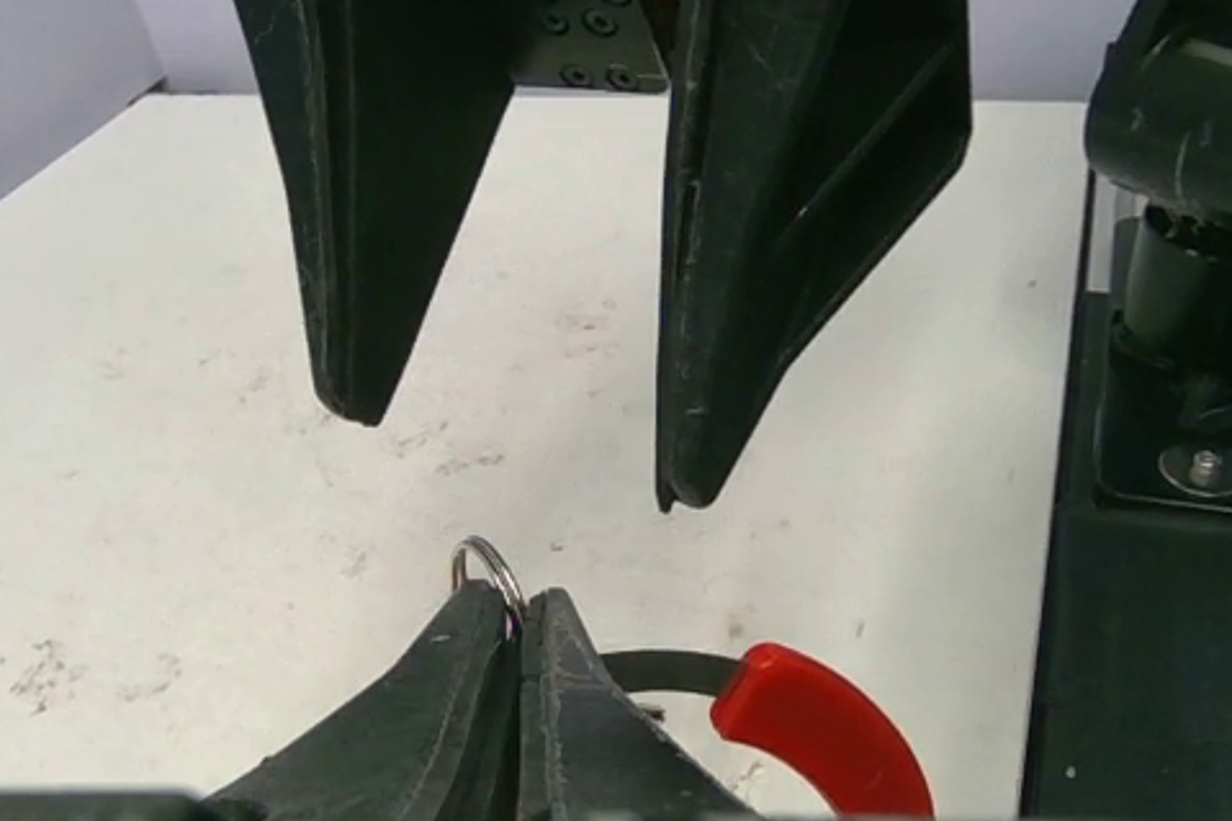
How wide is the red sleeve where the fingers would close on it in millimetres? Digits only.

17

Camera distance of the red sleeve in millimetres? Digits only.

170

